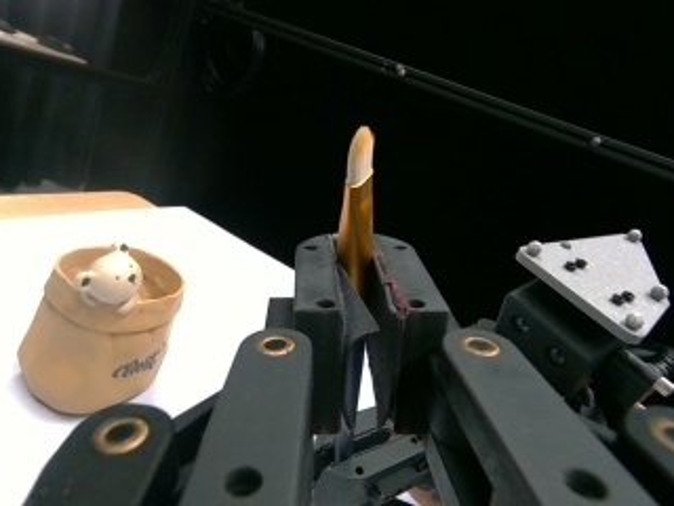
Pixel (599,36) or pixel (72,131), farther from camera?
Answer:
pixel (72,131)
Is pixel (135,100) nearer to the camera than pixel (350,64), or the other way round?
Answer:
pixel (350,64)
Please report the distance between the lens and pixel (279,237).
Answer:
about 1.2 m
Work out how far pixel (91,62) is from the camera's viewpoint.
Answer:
about 1.2 m
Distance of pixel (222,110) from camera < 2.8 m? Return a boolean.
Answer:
true
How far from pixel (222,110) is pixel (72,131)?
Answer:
about 0.9 m
